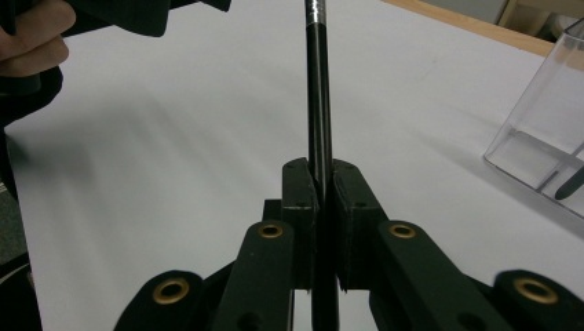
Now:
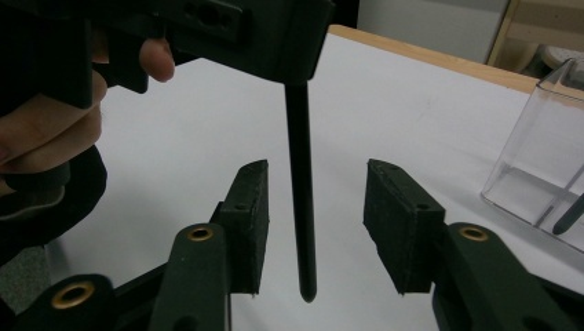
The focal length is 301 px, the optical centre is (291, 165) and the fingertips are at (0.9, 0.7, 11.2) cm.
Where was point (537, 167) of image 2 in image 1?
[545, 132]
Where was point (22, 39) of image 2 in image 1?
out of view
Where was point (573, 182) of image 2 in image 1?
[581, 148]
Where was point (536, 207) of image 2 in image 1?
[540, 172]
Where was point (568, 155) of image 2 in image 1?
[577, 120]
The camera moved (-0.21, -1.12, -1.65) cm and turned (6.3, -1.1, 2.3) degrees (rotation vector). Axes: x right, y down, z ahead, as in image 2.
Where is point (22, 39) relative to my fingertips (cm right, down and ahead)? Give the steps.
Same point in image 1: out of view, so can't triangulate
Depth ≈ 10.7 cm
Right of the camera = (x − centre x) × depth ÷ focal length = (22 − 291) × 10.7 ÷ 301 = -9.6 cm
Down from the camera = (y − centre y) × depth ÷ focal length = (39 − 165) × 10.7 ÷ 301 = -4.5 cm
From the fingertips = (right, down, depth) − fingertips = (-9.6, -4.5, 10.7) − (0.9, 0.7, 11.2) = (-10.5, -5.2, -0.5) cm
Would the fingertips close on that exact spot? no
